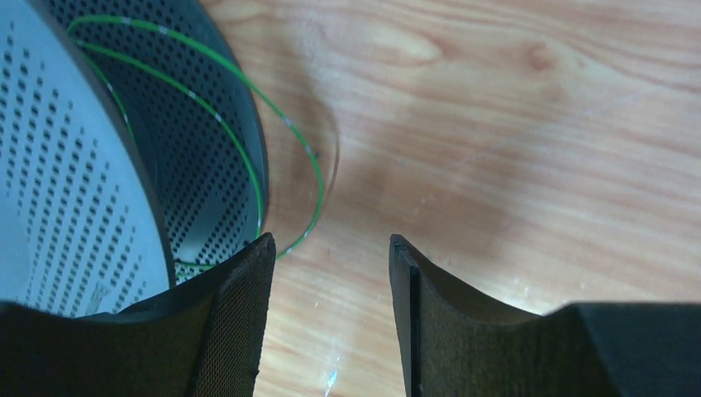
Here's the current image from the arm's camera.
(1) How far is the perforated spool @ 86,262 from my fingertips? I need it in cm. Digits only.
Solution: 8.6
